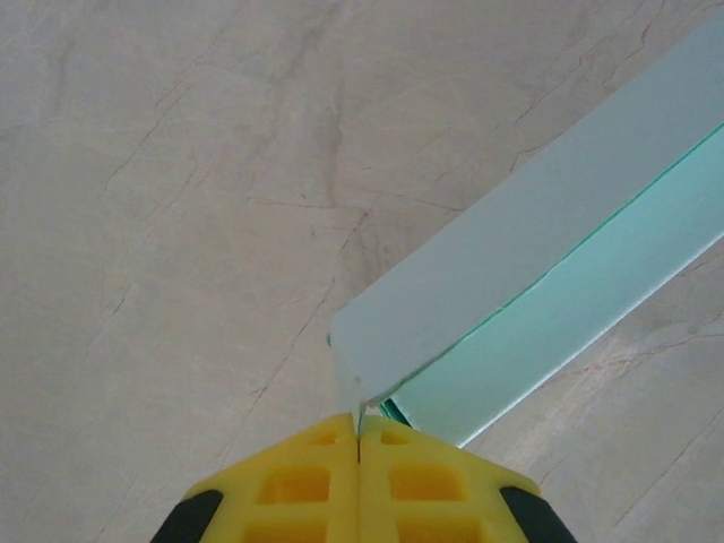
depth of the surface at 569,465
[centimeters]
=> It's about 20.6cm away.
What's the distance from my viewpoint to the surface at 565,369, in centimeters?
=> Roughly 21.1cm.
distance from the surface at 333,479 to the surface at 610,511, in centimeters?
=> The distance is about 20.1cm.
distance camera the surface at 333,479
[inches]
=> Looks like 2.6in.
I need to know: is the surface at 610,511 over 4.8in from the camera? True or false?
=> True
